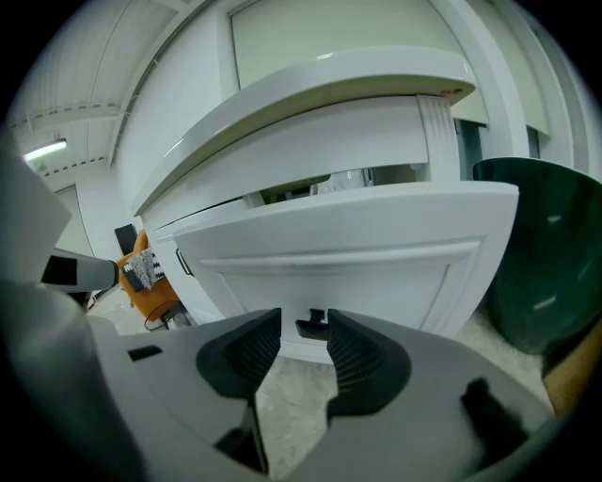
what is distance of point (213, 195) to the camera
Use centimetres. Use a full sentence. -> The range from the camera to point (213, 195) is 25.0 centimetres.
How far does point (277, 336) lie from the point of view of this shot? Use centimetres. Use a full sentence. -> From the lens, point (277, 336) is about 9.5 centimetres away.
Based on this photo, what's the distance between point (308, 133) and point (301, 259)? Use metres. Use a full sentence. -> The segment joining point (308, 133) and point (301, 259) has a length of 0.170 metres.
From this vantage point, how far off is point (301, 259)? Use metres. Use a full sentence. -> The range from the camera to point (301, 259) is 0.097 metres.
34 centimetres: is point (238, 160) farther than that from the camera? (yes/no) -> No.
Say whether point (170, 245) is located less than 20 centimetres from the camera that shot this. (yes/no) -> No.
